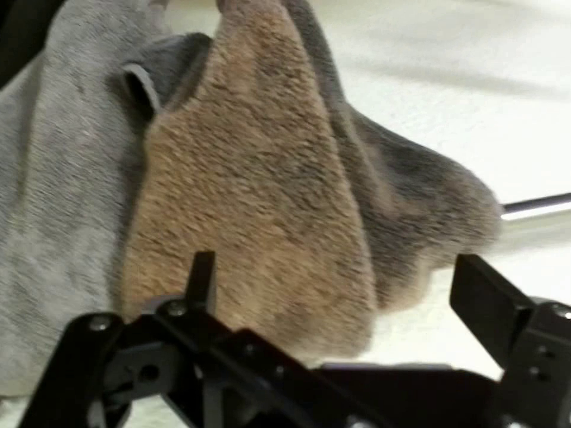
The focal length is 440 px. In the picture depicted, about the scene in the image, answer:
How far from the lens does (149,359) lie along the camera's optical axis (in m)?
0.11

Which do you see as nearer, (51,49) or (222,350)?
(222,350)

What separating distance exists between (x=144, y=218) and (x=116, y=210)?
0.126 ft

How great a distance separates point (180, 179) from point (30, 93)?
255 mm

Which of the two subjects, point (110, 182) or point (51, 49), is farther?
point (51, 49)

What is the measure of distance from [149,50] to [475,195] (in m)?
0.24

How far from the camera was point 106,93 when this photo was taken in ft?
1.01

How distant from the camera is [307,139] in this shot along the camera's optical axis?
217 millimetres

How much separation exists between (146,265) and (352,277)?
0.333 feet

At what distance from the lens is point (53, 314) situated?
21.5 centimetres

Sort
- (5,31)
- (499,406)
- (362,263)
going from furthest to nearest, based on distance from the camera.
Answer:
(5,31) > (362,263) > (499,406)

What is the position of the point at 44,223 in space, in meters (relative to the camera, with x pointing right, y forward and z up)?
(-0.137, 0.240, -0.006)

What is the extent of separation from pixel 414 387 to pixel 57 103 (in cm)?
30.7

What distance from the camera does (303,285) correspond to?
21.4 cm

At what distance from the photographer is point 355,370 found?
94mm

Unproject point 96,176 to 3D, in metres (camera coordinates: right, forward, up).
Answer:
(-0.115, 0.260, 0.023)

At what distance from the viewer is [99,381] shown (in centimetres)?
8.6

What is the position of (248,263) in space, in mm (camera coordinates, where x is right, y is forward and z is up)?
(-18, 214, -24)

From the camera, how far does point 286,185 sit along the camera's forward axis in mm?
214

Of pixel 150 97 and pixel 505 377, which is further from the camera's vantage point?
pixel 150 97

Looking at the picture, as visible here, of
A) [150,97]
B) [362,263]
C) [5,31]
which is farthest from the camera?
[5,31]

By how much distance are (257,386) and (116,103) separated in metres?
0.28

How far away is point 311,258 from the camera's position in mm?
214
